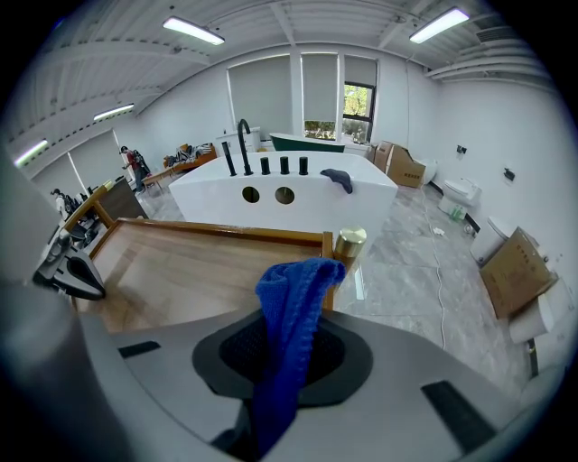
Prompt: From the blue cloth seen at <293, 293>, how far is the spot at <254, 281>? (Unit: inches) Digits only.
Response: 3

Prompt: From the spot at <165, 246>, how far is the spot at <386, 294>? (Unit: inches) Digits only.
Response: 42

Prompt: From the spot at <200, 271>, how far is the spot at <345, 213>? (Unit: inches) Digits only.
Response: 29

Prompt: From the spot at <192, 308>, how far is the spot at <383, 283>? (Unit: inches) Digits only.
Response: 40

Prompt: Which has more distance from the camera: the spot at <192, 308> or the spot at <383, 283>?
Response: spot at <383, 283>

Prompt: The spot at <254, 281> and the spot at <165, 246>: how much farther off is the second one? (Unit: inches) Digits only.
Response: 2

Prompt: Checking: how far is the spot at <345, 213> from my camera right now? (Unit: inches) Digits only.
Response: 28

